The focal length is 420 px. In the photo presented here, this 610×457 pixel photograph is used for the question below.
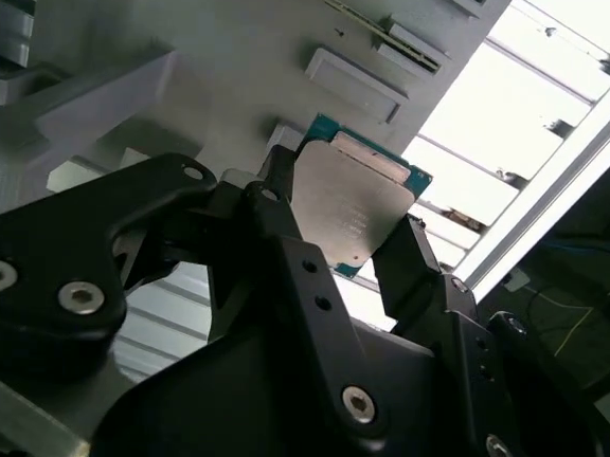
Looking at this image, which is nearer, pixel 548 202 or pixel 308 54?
pixel 308 54

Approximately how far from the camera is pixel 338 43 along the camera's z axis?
0.729 feet

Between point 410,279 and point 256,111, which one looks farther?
point 256,111

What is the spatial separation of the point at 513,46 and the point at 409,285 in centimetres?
16.8

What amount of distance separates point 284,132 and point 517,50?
0.136 m

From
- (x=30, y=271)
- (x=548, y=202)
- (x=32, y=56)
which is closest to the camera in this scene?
(x=30, y=271)

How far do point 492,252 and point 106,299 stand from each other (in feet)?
0.923

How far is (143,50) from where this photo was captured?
230 mm

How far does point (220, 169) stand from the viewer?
267 millimetres

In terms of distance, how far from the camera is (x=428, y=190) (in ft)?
0.895

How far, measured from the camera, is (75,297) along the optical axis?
64mm

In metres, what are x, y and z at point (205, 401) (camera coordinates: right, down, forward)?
(-0.015, 0.026, 0.063)

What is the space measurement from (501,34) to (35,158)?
225 mm

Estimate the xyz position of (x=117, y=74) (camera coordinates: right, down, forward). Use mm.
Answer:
(-81, -67, 181)

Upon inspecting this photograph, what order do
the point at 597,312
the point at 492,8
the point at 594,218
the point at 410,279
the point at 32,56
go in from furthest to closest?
the point at 597,312, the point at 594,218, the point at 32,56, the point at 492,8, the point at 410,279

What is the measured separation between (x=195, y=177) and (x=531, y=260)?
132.4cm

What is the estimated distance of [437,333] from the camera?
0.101 metres

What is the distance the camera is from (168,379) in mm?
64

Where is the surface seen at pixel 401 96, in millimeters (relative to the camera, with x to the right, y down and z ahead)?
(52, -71, 224)

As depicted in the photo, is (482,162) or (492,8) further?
(482,162)

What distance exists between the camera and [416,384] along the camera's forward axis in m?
0.083

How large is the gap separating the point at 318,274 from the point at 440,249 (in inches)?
9.03

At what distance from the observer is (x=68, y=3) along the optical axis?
223 millimetres
